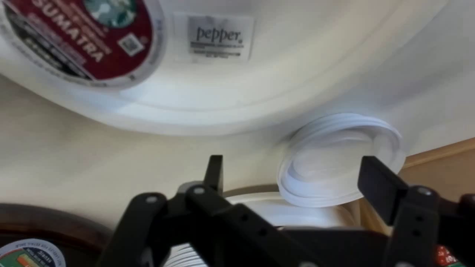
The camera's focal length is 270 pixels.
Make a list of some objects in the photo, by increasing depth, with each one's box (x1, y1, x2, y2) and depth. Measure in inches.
1. white plastic lid: [164, 192, 359, 267]; 8.6 in
2. white plastic lid: [277, 113, 406, 207]; 8.8 in

